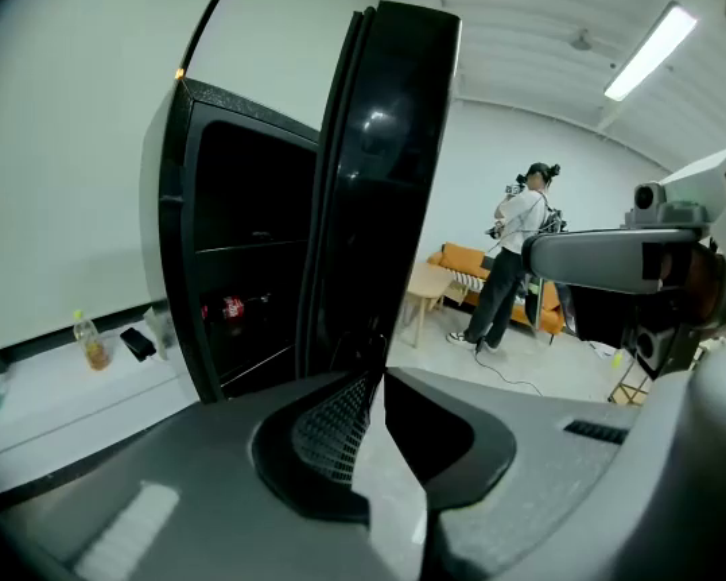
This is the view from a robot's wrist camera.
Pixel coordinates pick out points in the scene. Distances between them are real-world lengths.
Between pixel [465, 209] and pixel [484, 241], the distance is 0.5 meters.
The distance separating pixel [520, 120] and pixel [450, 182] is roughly 1.4 meters.
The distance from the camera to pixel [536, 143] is 1.7 meters.
